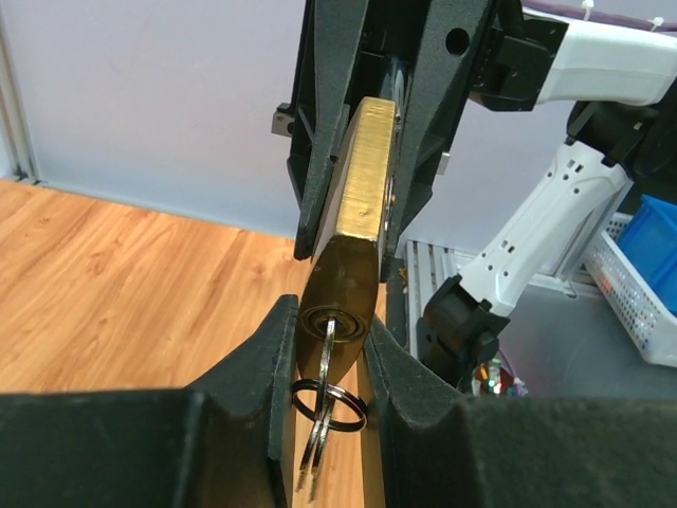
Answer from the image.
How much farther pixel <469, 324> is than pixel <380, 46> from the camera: 331 mm.
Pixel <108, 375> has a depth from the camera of 519 mm.
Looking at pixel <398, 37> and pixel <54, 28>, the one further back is pixel <54, 28>.
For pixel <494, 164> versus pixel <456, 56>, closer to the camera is pixel <456, 56>.
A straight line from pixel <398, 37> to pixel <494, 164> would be 643 mm long.
